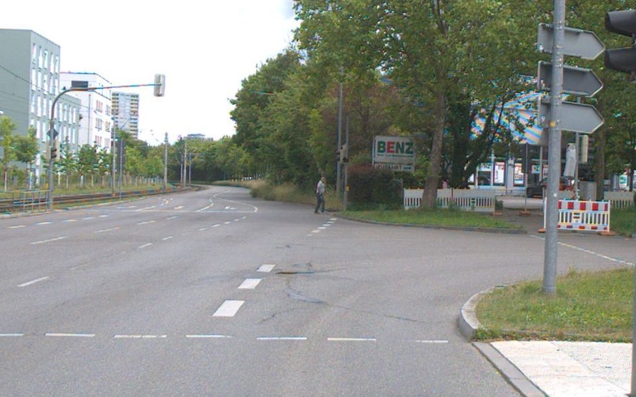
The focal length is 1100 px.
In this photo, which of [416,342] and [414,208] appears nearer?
[416,342]

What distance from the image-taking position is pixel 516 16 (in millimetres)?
47402

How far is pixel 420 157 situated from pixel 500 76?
188 inches

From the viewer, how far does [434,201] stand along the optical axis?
152 ft

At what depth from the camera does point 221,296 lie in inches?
571

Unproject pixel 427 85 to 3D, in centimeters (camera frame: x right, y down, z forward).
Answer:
(465, -457, 4651)

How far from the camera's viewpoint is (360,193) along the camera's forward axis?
53.4 meters

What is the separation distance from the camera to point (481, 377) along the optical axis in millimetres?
8969

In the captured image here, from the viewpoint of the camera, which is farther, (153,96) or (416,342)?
(153,96)

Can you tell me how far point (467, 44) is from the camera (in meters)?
40.2

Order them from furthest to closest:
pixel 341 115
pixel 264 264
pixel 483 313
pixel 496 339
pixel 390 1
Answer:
pixel 341 115, pixel 390 1, pixel 264 264, pixel 483 313, pixel 496 339

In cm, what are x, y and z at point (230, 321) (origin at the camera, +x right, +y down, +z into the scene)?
(-95, 128, 1207)

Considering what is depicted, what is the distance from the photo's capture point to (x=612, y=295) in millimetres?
14432

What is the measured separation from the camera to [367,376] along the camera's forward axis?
894 cm

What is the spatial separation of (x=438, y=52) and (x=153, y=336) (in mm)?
35849

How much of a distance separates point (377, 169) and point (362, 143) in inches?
163

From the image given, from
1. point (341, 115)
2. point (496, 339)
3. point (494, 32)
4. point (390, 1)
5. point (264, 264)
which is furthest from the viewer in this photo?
point (341, 115)

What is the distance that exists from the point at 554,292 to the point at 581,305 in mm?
1225

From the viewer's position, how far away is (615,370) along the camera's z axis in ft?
29.8

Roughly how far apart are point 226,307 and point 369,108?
46779mm

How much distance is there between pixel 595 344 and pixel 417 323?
7.83 feet

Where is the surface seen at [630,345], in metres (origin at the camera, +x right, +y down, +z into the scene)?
(3.03, 1.35, 10.64)

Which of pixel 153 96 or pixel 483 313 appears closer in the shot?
pixel 483 313
